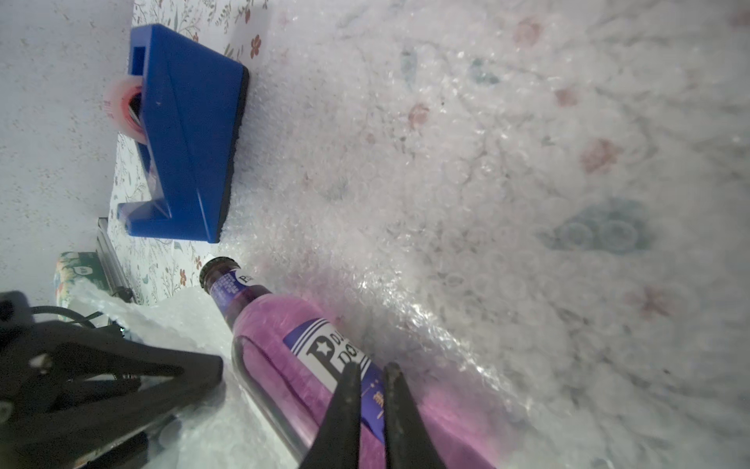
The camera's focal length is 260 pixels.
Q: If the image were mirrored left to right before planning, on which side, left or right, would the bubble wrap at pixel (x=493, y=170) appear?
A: Left
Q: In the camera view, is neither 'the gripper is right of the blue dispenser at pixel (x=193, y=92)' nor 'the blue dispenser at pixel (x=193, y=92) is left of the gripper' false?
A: Yes
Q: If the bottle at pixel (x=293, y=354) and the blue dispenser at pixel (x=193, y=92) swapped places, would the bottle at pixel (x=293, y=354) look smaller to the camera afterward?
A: Yes
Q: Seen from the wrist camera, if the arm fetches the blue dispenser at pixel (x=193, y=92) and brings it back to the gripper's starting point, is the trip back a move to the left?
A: No
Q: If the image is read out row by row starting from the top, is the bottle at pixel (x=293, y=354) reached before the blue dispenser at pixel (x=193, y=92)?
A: No
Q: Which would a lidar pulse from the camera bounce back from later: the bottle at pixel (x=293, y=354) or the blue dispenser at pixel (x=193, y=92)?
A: The blue dispenser
